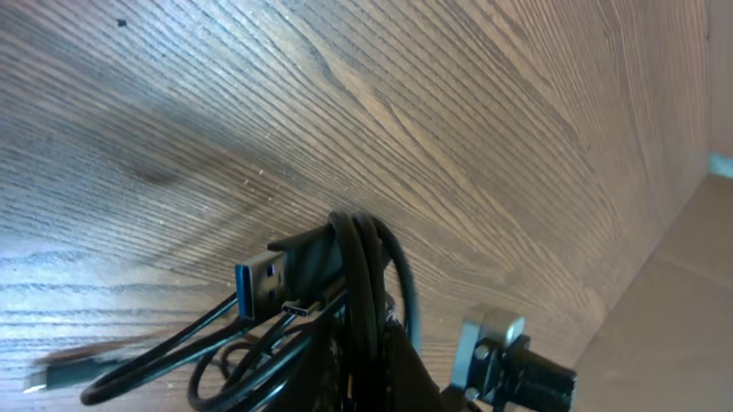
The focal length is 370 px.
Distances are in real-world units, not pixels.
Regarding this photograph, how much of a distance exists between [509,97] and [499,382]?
0.247 m

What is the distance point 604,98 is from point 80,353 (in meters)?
0.529

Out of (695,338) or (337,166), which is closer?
(337,166)

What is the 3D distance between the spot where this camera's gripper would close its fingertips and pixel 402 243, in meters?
0.236

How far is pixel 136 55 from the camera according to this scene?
0.554 feet

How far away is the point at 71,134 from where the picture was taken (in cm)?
16.7

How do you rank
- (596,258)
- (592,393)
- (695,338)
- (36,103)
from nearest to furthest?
(36,103) → (596,258) → (695,338) → (592,393)

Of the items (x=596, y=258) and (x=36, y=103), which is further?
(x=596, y=258)

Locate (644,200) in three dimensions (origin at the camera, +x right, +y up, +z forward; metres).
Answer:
(0.486, 0.010, 0.647)

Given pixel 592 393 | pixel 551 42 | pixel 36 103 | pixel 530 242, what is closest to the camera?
pixel 36 103

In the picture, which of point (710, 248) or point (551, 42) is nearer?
point (551, 42)

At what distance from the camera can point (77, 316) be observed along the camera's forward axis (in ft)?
0.658

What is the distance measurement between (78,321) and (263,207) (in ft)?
0.384

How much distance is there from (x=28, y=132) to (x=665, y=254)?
1045 mm

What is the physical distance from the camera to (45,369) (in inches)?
7.97

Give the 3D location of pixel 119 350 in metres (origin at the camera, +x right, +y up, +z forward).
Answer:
(-0.150, -0.087, 0.222)

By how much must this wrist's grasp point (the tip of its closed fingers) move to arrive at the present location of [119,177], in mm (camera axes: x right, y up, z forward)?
(-123, 48, 90)

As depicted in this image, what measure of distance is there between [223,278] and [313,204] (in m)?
0.076

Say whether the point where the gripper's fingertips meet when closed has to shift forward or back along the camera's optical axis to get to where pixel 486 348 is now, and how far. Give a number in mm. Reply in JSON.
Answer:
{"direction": "forward", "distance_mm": 73}

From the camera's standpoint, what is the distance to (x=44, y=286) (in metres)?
0.186

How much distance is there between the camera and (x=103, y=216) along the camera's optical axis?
188 mm

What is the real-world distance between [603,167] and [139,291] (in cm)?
54.1

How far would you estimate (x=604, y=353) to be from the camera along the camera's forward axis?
0.820m

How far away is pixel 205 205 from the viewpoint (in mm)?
216

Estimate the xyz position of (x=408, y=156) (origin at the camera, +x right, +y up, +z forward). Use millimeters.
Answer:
(32, 39, 290)

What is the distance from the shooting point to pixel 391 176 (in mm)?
288

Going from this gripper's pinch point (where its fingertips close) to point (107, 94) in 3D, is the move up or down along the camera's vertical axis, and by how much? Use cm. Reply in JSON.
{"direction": "up", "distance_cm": 8.5}
